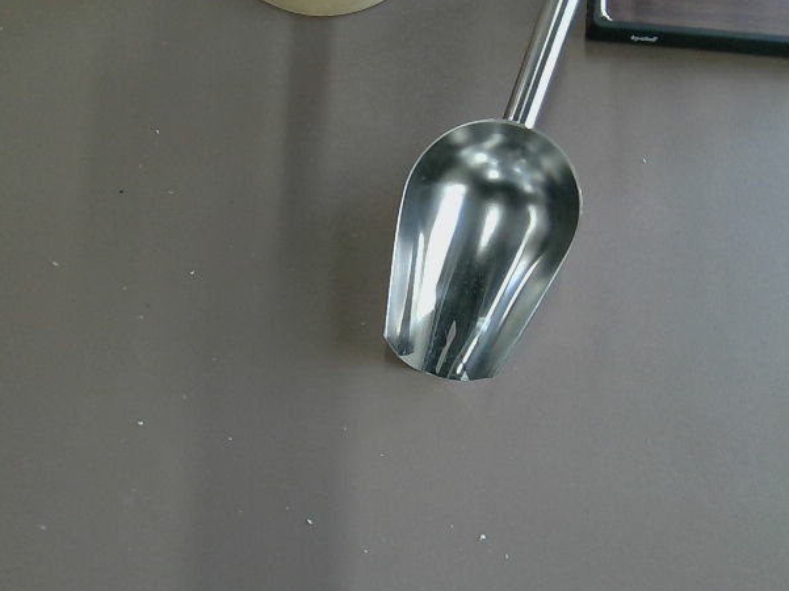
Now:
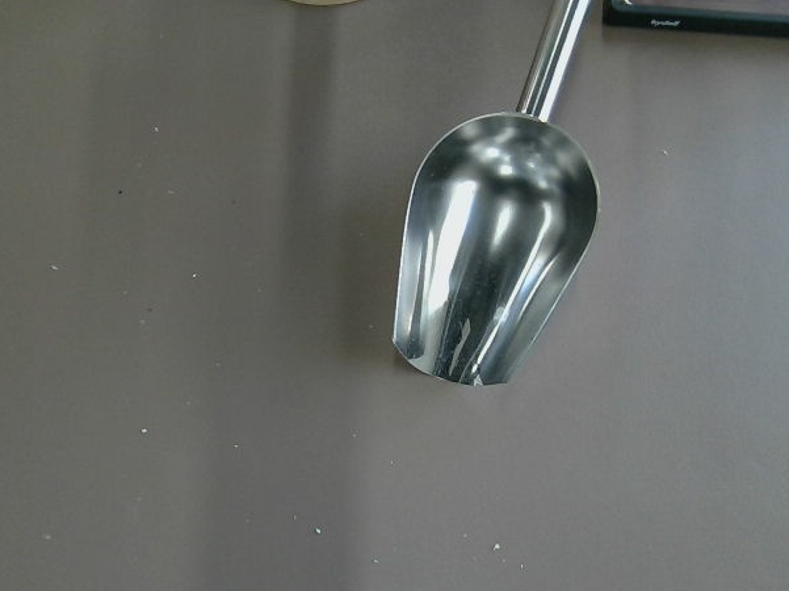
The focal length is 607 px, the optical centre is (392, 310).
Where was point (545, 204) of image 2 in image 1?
[530, 207]
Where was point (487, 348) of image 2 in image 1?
[474, 345]
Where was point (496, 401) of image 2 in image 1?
[483, 396]
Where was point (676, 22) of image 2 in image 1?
[654, 38]
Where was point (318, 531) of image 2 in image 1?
[309, 521]
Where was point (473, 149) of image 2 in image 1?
[462, 153]
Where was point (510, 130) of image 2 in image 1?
[497, 136]
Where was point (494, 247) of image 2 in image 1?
[481, 248]
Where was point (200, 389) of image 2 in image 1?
[196, 383]
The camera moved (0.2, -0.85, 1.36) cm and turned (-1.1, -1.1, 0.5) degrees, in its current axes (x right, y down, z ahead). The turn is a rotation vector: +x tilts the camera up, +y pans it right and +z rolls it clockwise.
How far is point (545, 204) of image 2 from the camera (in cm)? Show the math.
Match in image 1: (530, 207)
Lens distortion: small
Without the rotation = (530, 207) rotated by (1.1, 1.1, -0.5) degrees = (542, 193)
Disparity in y = 193 - 204 = -11 px
Pixels from centre = 193 - 310 = -117 px
Depth = (focal length · move down - pixels from centre · move ahead) / disparity = (607 · (-0.85) - (-117) · 1.36) / (-11) = (-515.95 - (-159.12)) / (-11) = -356.83 / (-11) = 32.4 cm
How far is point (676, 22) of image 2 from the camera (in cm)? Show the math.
Match in image 1: (654, 38)
Lens distortion: small
Without the rotation = (654, 38) rotated by (1.1, 1.1, -0.5) degrees = (668, 19)
Disparity in x = 668 - 676 = -8 px, too small to triangulate
Depth by eye ≈ 34.8 cm
